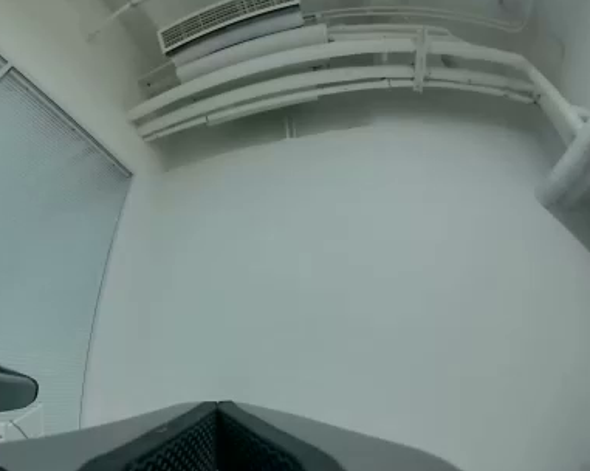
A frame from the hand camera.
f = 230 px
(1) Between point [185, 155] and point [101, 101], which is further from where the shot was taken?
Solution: Point [185, 155] is farther.
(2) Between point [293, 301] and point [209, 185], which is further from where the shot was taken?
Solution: Point [209, 185] is farther.
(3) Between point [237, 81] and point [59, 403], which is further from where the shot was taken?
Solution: Point [237, 81] is farther.
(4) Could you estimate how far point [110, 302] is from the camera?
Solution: Point [110, 302] sits about 105 centimetres away.
